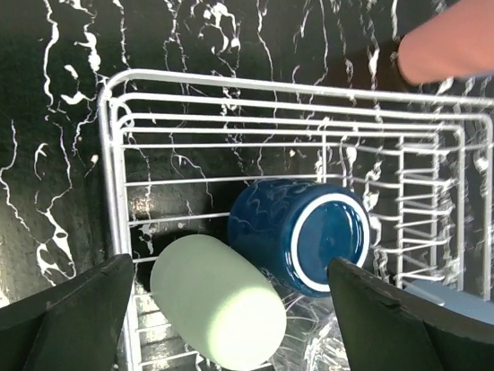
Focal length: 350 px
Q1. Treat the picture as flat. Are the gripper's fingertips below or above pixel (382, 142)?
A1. below

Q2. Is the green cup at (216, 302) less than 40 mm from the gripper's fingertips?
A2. nope

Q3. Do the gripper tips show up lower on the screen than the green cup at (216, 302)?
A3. nope

